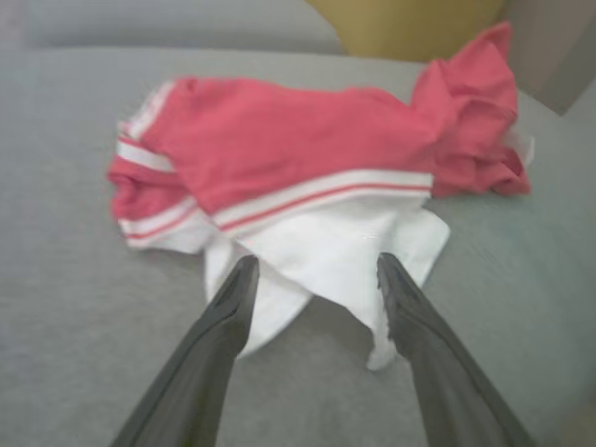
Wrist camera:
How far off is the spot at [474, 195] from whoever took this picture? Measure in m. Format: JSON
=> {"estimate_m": 0.274}
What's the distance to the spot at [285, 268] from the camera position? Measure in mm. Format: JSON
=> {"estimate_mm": 156}
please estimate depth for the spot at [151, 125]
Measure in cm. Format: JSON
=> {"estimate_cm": 16.9}
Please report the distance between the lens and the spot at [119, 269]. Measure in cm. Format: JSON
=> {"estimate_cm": 16.1}
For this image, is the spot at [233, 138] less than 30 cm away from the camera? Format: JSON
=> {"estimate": true}
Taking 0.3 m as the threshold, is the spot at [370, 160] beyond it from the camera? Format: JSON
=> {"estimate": false}
